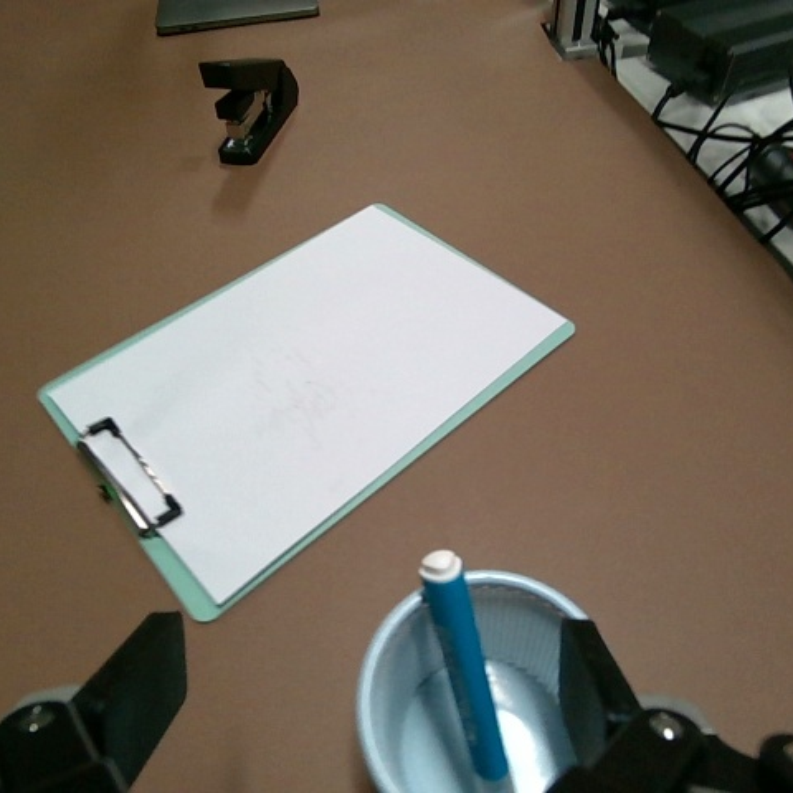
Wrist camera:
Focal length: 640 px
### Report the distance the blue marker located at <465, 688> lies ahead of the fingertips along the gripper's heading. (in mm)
Roughly 65 mm.

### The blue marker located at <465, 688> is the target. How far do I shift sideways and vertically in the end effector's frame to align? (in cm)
The gripper should go 2.8 cm right and 5.5 cm down.

